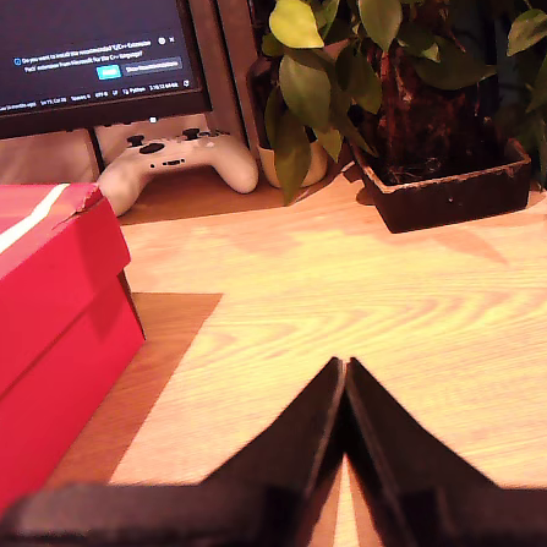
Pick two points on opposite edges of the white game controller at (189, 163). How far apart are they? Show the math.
True size ≈ 14.7 cm
Edge pixels: (97, 180), (249, 153)
Apparent size = √((249 − 97)² + (180 − 153)²) = 154 px
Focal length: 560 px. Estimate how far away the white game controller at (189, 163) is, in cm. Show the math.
Depth = focal length × true size / apparent size = 560 × 14.7 / 154 = 53.5 cm
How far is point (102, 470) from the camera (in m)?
0.283
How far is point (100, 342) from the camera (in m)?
0.314
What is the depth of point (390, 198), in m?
0.424
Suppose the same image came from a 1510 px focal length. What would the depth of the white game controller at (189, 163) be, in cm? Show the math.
Depth = focal length × true size / apparent size = 1510 × 14.7 / 154 = 144.1 cm
